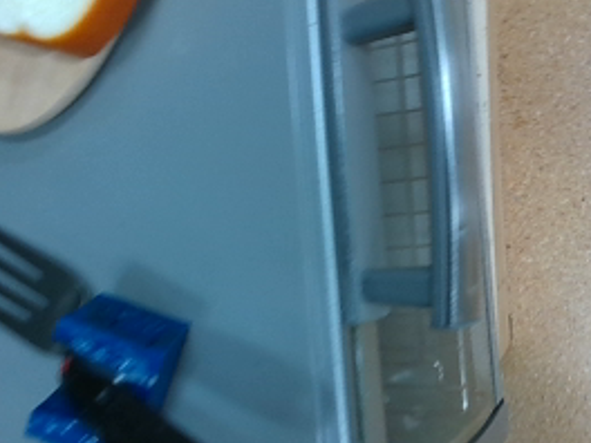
(1) For this photo, is the spot at (233, 370) or the spot at (473, 285) closer to the camera?
Solution: spot at (473, 285)
(2) need distance the spot at (193, 249) to the spot at (86, 54)
(in inches) Roughly is fine. Number only.
Solution: 4
(3) depth of the spot at (316, 439)
(in inches) Roughly is fine. Number only.
Solution: 11
